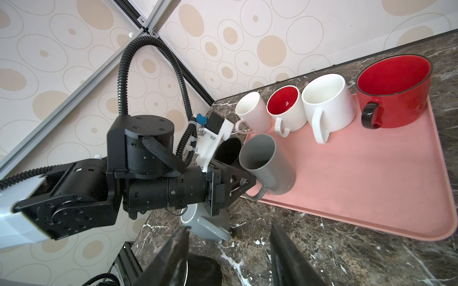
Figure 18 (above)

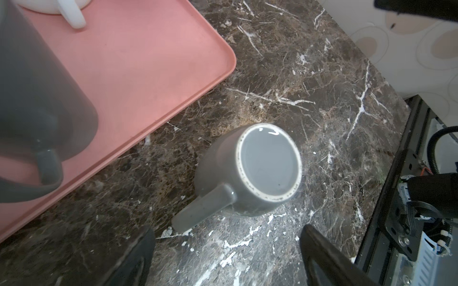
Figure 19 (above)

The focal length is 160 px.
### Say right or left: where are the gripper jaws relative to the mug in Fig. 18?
left

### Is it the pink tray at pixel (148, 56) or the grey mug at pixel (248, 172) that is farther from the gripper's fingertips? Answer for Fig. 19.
pink tray

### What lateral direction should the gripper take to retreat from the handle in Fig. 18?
right

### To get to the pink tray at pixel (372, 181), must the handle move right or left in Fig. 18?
right

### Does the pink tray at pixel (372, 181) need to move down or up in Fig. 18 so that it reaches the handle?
down

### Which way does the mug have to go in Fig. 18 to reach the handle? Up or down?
down

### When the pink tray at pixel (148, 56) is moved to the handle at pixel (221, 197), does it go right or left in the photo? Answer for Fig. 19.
right

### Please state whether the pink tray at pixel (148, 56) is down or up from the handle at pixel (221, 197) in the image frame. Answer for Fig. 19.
up

